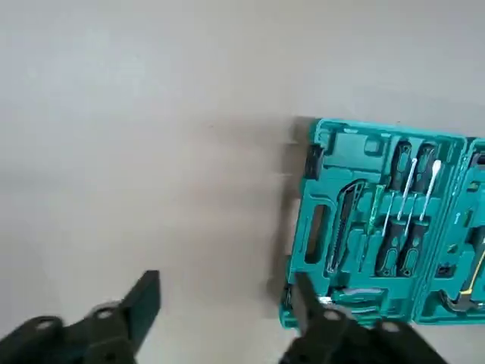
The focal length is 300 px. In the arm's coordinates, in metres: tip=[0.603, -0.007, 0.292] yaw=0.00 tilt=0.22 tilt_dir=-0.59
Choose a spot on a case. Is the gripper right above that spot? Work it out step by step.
Case: pixel (386, 220)
Spot straight below the gripper: (205, 173)
Gap right in the image ≈ 0.291 m
Gap up in the image ≈ -0.086 m
Image right, in the arm's axes = (cos(yaw), sin(yaw)) = (cos(0.00), sin(0.00)) = (1.000, 0.000)
Image up, in the arm's axes = (-sin(yaw), cos(yaw)) = (0.000, 1.000)
Move = gap right × image right + gap up × image up = 0.291 × (1.000, 0.000) + (-0.086) × (0.000, 1.000) = (0.291, -0.086) m
Target = tip + move = (0.603, -0.007) + (0.291, -0.086) = (0.894, -0.093) m
Length of the move = √(0.291² + (-0.086)²) = 0.303 m
Lined up (within 0.02 m)? 0.303 ≥ 0.02, so no
